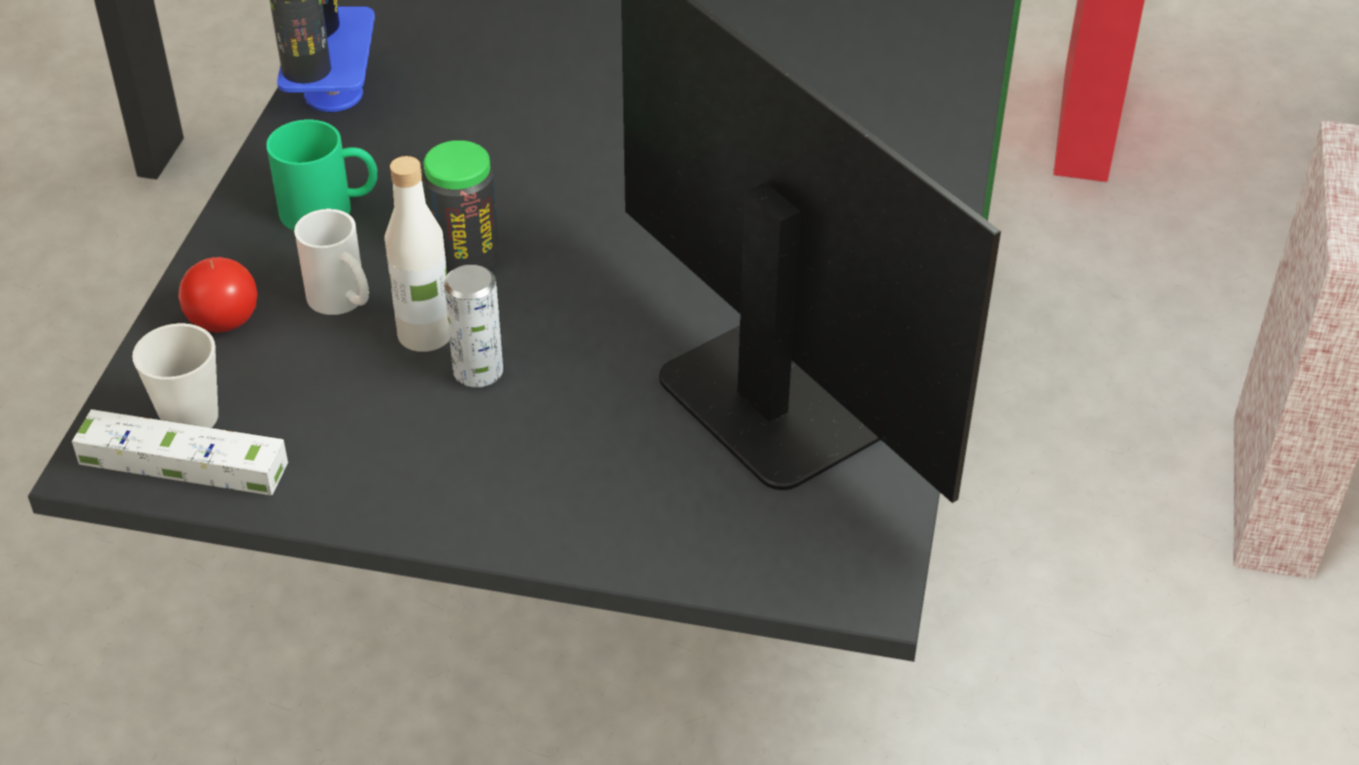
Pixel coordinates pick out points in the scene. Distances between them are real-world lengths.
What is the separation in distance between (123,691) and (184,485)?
877 mm

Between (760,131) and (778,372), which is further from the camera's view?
(778,372)

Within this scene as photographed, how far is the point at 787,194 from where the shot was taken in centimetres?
182.6

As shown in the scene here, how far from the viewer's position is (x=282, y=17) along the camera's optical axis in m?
2.243

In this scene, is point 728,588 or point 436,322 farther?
point 436,322

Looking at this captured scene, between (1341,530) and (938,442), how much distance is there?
1.383m

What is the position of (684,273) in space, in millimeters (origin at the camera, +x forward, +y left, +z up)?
(2176, -6, 124)

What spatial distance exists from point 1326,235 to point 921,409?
0.976 metres

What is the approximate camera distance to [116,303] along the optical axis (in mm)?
3282

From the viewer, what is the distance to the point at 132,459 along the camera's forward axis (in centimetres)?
193.5

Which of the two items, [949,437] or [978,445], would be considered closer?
[949,437]

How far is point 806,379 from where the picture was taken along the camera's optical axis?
204.0 cm

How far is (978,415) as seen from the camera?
3101 millimetres

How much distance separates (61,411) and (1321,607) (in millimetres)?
1983

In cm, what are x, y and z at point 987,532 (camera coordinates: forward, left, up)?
(292.1, -47.0, -22.9)

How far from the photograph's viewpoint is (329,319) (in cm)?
211.7

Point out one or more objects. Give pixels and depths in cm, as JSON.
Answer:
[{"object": "jar", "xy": [463, 203], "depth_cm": 208.7}, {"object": "mug", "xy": [313, 170], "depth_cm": 216.2}]

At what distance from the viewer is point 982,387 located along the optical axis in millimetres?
3146
